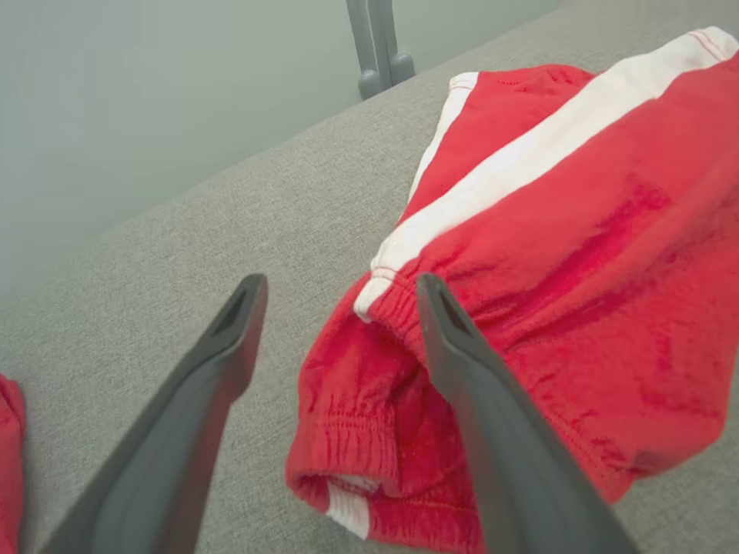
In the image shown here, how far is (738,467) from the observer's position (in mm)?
145

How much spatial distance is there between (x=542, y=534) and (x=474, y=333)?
0.038m

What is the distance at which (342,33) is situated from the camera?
0.584 m

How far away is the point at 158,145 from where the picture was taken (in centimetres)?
55.3

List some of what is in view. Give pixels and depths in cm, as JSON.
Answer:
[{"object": "waistband", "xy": [342, 430], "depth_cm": 12.0}]

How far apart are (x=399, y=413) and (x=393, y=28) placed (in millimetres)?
673

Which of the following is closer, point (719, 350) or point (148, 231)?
point (719, 350)

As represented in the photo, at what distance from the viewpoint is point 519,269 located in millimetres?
132

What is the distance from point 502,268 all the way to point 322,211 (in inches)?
6.16

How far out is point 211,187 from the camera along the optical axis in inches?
12.94

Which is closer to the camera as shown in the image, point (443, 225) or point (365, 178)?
point (443, 225)

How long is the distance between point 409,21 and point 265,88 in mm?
275

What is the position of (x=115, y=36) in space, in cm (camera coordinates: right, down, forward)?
(-32.9, -31.4, 43.9)

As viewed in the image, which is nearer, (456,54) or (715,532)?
(715,532)

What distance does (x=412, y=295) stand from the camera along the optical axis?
123 mm

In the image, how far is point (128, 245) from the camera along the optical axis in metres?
0.293

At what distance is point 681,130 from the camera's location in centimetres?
18.0

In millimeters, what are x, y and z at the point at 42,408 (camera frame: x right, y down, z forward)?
(-200, 82, 209)
